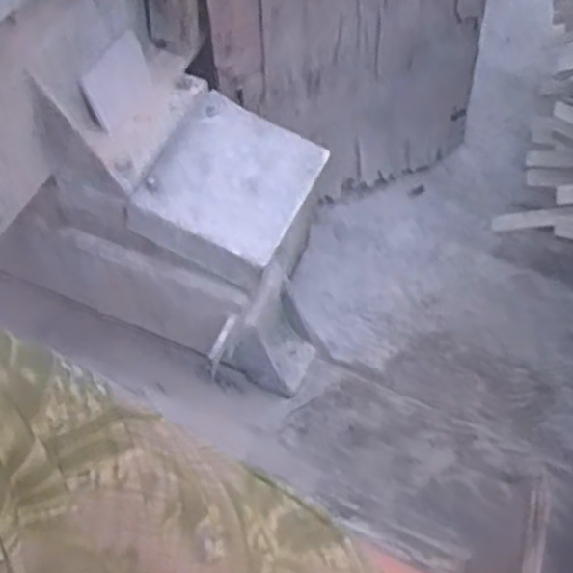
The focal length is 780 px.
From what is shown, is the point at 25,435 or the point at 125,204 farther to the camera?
the point at 125,204

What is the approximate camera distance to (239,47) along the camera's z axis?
133.8 cm

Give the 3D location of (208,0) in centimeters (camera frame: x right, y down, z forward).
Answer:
(-12.7, -46.8, 124.3)

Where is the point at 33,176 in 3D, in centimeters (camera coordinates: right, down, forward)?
(-34.5, -15.1, 104.5)

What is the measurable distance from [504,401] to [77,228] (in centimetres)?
79.5

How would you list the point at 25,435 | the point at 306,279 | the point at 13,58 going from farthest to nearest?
the point at 306,279
the point at 13,58
the point at 25,435

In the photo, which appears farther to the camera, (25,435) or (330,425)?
(330,425)

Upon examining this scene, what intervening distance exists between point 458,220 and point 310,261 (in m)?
0.343

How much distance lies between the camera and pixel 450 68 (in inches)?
60.26

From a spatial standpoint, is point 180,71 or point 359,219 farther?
point 359,219

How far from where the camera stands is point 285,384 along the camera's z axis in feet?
4.586

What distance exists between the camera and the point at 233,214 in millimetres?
1190

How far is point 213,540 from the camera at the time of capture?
0.226m

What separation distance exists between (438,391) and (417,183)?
49.1 cm

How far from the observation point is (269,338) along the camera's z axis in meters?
1.468

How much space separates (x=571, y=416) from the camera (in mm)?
1385

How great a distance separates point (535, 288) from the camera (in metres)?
1.544

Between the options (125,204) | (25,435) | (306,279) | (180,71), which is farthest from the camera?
(306,279)

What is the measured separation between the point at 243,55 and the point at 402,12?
1.024ft

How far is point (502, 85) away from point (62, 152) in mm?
1210

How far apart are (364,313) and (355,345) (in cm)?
7.0

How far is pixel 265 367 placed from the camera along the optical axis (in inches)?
53.70

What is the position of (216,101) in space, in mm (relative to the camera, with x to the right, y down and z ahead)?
(-117, -309, 1277)
